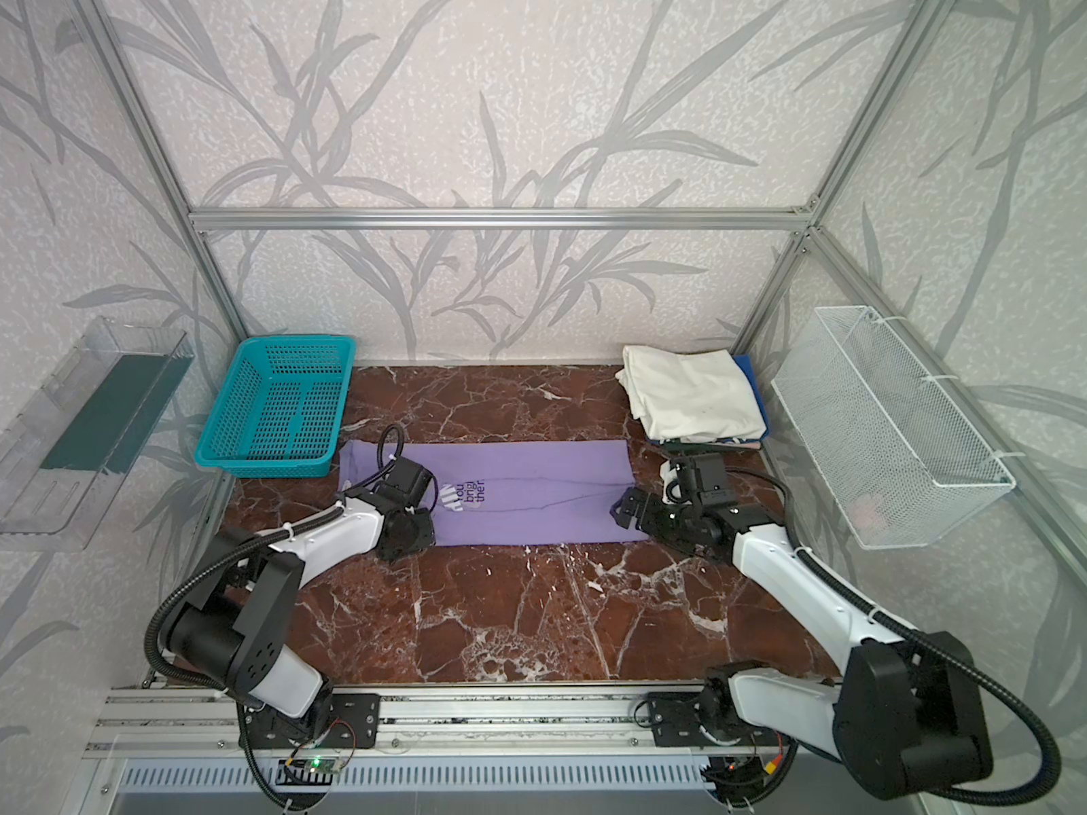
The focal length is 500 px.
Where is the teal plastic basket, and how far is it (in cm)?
(280, 411), 114.3 cm
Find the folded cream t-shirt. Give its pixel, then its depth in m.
(703, 395), 1.061 m
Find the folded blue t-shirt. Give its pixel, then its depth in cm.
(744, 360), 121.2 cm
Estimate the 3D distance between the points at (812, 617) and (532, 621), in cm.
45.5
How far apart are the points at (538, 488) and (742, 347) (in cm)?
63.9
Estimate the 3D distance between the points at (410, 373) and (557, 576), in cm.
59.6
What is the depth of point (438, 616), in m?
0.856
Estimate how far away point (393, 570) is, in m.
0.906
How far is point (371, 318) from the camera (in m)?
1.185
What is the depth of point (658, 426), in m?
1.009
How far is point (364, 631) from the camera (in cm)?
84.0
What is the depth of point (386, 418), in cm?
114.2
